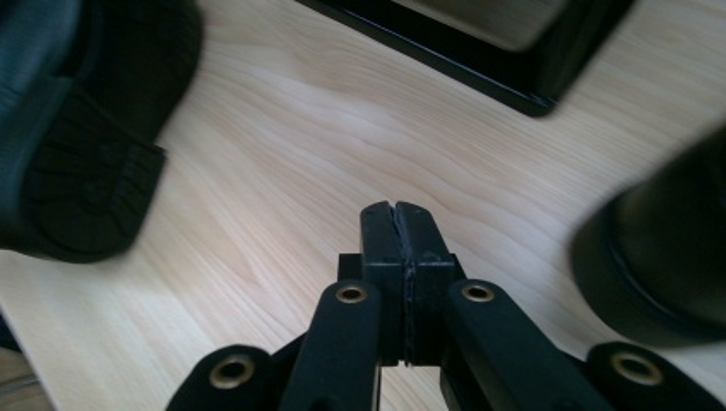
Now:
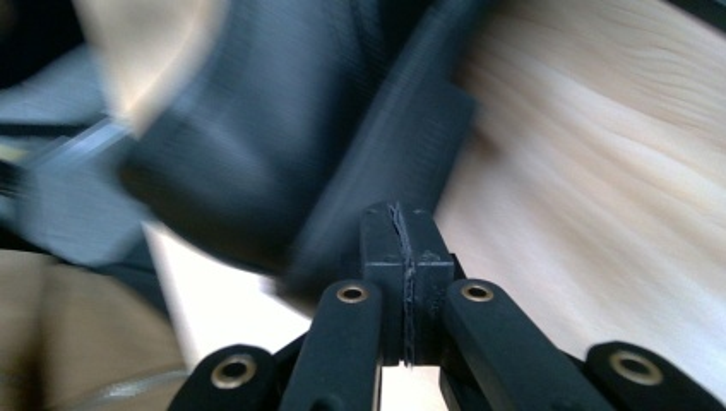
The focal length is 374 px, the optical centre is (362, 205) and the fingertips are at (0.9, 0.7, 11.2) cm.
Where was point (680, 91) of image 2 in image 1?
[350, 73]
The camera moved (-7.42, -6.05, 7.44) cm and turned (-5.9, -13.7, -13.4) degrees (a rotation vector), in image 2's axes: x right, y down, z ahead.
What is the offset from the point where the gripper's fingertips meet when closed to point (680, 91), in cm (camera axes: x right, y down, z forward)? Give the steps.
Match in image 1: (350, 73)
Lens distortion: small
With the camera's turn undone = (350, 73) rotated by (5.9, 13.7, 13.4) degrees = (480, 35)
Disparity in x = 480 - 680 = -200 px
Pixels from centre = 480 - 362 = 118 px
Depth = (focal length * move right - pixels from centre * move ahead) / disparity = (374 * (-7.42) - 118 * 7.44) / (-200) = (-2775.08 - 877.92) / (-200) = -3653 / (-200) = 18.3 cm
Right of the camera ≈ 15.8 cm
Down from the camera ≈ -5.6 cm
From the fingertips = (right, down, depth) - fingertips = (15.8, -5.6, 18.3) - (0.9, 0.7, 11.2) = (14.9, -6.3, 7.1) cm
Between the fingers? no
